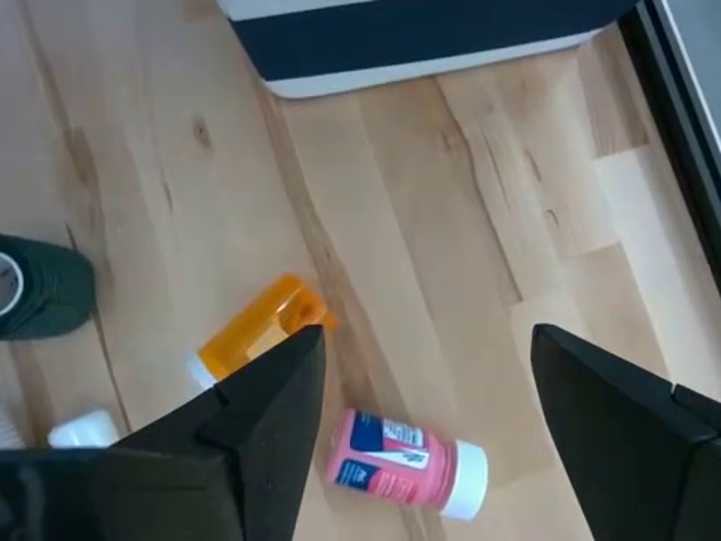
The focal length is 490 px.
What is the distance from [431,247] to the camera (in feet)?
0.95

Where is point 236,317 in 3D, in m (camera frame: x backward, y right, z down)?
(-0.274, -0.067, 0.026)

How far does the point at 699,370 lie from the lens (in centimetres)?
28.9

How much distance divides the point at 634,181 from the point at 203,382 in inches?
11.34

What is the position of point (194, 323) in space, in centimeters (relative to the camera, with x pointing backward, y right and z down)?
(-27.7, -9.1, 2.9)

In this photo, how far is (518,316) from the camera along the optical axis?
287 millimetres

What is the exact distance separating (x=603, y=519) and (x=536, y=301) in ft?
0.73

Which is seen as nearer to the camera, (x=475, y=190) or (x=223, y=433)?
(x=223, y=433)

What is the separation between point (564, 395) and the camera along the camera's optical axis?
8.8 centimetres

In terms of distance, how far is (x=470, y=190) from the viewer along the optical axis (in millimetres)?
294

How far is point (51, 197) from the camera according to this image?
280 mm

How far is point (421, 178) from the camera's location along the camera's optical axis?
0.963 feet

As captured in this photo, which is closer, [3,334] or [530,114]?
[3,334]

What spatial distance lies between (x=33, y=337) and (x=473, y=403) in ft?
0.75

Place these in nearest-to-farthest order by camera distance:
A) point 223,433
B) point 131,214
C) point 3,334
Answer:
1. point 223,433
2. point 3,334
3. point 131,214

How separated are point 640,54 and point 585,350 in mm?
304

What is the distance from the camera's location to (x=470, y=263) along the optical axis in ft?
0.95
